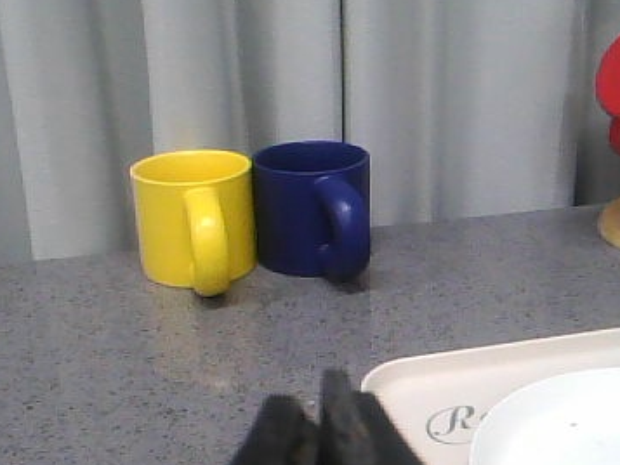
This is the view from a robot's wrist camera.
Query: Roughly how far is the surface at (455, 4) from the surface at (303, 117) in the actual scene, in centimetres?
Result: 14.8 centimetres.
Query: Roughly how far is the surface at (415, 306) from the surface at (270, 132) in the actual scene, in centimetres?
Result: 20.6 centimetres.
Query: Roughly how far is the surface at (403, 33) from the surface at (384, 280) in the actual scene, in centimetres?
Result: 19.9 centimetres.
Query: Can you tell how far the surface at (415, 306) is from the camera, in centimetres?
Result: 57.6 centimetres.
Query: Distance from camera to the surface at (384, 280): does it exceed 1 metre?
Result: No.
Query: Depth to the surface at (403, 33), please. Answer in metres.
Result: 0.672 metres.
